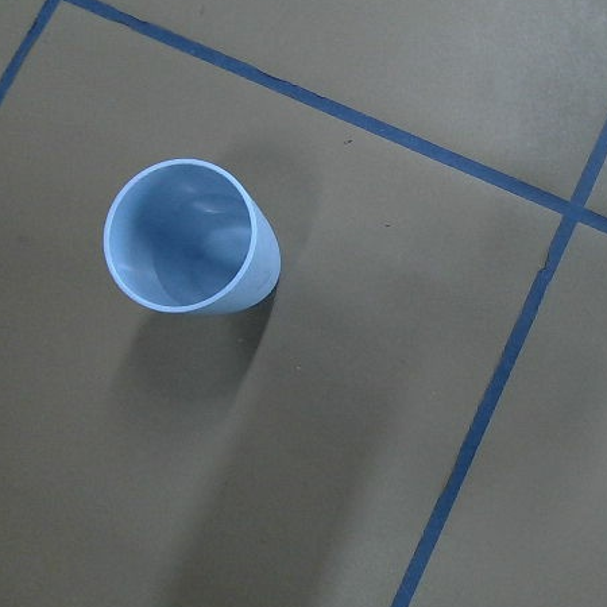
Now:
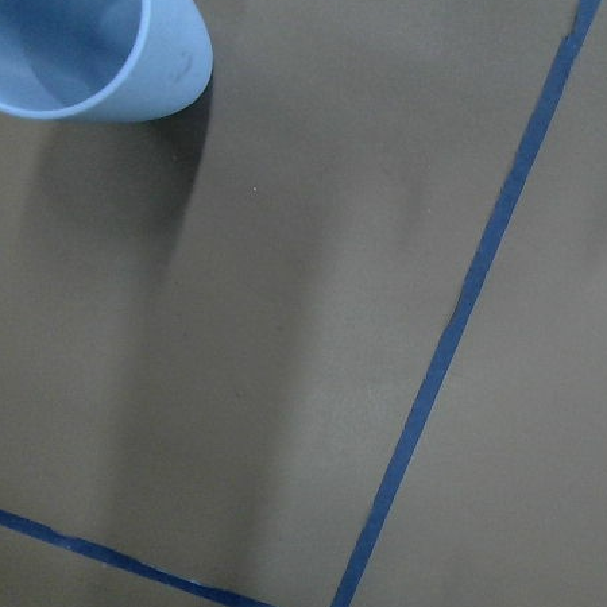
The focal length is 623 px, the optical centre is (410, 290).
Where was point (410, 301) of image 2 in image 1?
[414, 467]
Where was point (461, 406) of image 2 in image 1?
[453, 564]
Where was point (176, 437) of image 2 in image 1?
[204, 577]
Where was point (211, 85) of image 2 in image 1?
[275, 289]
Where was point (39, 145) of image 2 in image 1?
[139, 324]
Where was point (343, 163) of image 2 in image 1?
[368, 352]
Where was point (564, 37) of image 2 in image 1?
[539, 270]
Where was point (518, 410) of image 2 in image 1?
[502, 571]
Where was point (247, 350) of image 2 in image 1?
[275, 500]
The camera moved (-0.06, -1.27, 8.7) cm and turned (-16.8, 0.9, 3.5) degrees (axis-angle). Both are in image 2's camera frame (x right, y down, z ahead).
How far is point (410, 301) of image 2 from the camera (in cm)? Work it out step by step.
Match in image 1: (414, 467)
Lens distortion: small
With the camera's turn undone = (414, 467) rotated by (16.8, -0.9, -3.5) degrees = (409, 280)
Shift in y = 280 − 301 = -21 px
Pixels from centre = 280 − 290 = -10 px
Depth = (focal length × move down − pixels from centre × move ahead) ÷ shift = (623 × (-1.27) − (-10) × 8.7) ÷ (-21) = (-791.21 − (-87)) ÷ (-21) = -704.21 ÷ (-21) = 33.5 cm
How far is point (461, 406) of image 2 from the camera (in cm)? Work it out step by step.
Match in image 1: (453, 564)
Lens distortion: small
With the camera's turn undone = (453, 564) rotated by (16.8, -0.9, -3.5) degrees = (450, 363)
Shift in y = 363 − 406 = -43 px
Pixels from centre = 363 − 290 = 73 px
Depth = (focal length × move down − pixels from centre × move ahead) ÷ shift = (623 × (-1.27) − 73 × 8.7) ÷ (-43) = (-791.21 − 635.1) ÷ (-43) = -1426.31 ÷ (-43) = 33.2 cm
